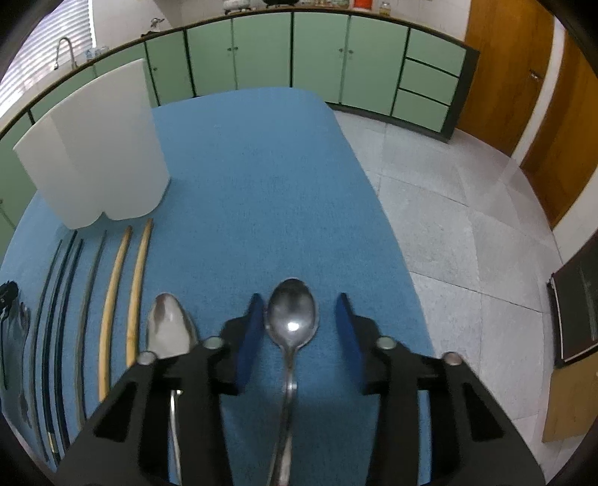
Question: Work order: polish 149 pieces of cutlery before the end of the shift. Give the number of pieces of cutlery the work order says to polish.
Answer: The work order says to polish 149 pieces of cutlery.

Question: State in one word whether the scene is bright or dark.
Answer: Bright

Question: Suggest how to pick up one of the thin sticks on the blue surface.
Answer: Grip it gently across its middle.

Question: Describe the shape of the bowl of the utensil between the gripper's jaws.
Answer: It is a rounded oval that narrows into a thin handle.

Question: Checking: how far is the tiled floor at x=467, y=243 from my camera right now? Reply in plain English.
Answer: The depth at the tiled floor at x=467, y=243 is 79.2 centimetres.

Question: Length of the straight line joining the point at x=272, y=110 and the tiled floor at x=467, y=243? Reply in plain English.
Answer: Between the point at x=272, y=110 and the tiled floor at x=467, y=243, the distance is 92.9 centimetres.

